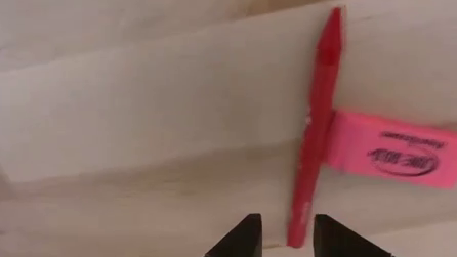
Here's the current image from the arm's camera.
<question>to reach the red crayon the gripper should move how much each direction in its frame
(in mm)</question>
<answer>7 millimeters right, 27 millimeters up and 12 millimeters forward in the hand's frame.</answer>
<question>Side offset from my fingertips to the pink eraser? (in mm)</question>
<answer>37 millimeters right to line up with the pink eraser.</answer>
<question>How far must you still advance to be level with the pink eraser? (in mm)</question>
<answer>Approx. 11 millimeters.</answer>
